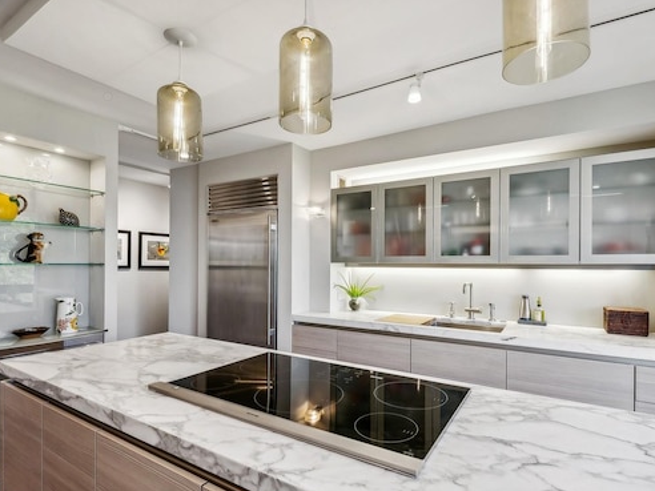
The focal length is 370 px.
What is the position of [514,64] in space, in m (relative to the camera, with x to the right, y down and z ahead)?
(0.51, -0.49, 0.99)

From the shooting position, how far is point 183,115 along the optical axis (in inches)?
65.8

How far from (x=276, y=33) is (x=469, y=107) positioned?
60.5 inches

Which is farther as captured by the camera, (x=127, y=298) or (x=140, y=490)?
(x=127, y=298)

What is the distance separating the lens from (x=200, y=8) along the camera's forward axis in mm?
1610

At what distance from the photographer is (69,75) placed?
2338 mm

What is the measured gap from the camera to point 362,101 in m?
2.59

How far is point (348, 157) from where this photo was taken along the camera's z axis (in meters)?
3.46

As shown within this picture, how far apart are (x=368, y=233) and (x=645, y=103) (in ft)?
6.90

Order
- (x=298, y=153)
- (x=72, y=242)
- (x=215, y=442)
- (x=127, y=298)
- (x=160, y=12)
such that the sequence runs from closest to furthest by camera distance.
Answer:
(x=215, y=442) → (x=160, y=12) → (x=72, y=242) → (x=298, y=153) → (x=127, y=298)

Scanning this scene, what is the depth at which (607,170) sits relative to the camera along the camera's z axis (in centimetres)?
234

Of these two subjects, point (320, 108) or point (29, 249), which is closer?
point (320, 108)

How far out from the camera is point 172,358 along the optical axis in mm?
1705

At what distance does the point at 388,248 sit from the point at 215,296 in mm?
1905

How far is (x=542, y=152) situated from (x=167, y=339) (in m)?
2.93

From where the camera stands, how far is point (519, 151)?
2.79 m

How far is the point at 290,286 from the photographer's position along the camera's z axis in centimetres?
339

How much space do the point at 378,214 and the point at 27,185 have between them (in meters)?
2.62

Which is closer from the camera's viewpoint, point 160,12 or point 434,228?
point 160,12

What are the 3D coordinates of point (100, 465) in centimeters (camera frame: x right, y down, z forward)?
(-72, 70, 120)

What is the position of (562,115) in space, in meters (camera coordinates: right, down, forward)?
(1.60, -0.88, 2.45)

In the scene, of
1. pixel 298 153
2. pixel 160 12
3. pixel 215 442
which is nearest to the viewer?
pixel 215 442

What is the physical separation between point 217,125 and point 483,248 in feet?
7.76
